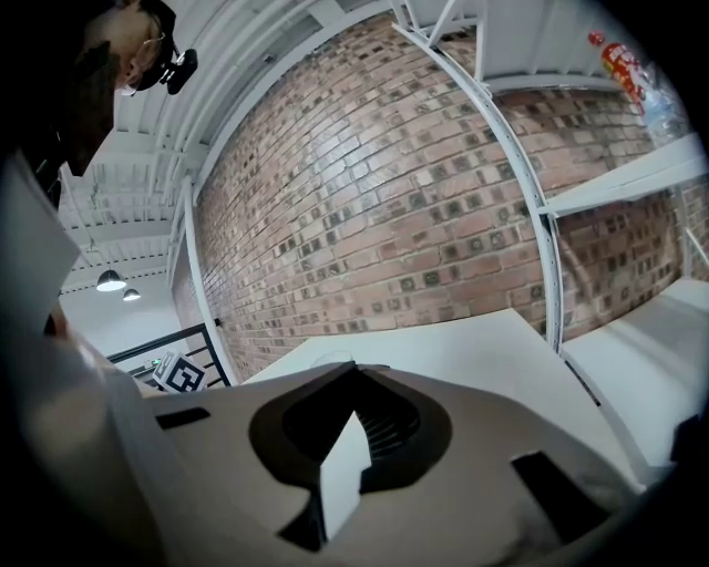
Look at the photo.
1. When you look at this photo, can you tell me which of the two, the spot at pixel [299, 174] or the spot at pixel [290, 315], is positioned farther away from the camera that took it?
Farther: the spot at pixel [290, 315]
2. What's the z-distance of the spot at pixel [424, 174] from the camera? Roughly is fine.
Somewhere near 17 in.
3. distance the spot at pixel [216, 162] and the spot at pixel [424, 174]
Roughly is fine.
About 70 in, straight-line.
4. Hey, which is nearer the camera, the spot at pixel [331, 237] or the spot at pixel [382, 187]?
I'd say the spot at pixel [382, 187].
